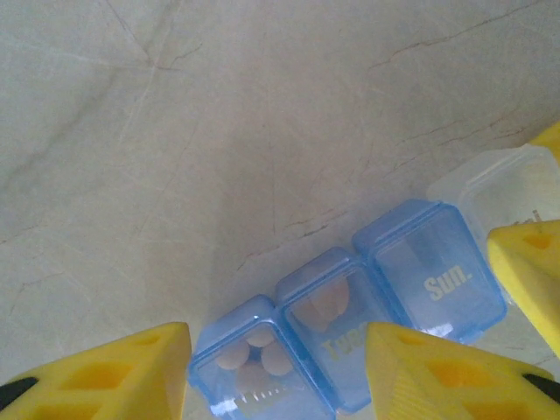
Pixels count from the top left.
**i need the depth for the blue strip near [420, 280]**
9.3 centimeters

**From the camera, how far is pixel [463, 326]?**
9.5 centimeters

**Checking: how far is pixel [409, 254] from the blue strip near [420, 280]?**
0.8 centimeters

**Give me the range from the camera to pixel [409, 254].**
9.3 centimeters

**Is pixel [188, 31] set back farther from the camera than pixel [530, 298]?**
yep

**How much distance separates the camera from pixel [59, 178]?**
10.2 centimeters

**Compute the depth of pixel [157, 15] in camera coordinates.**
9.9 centimeters

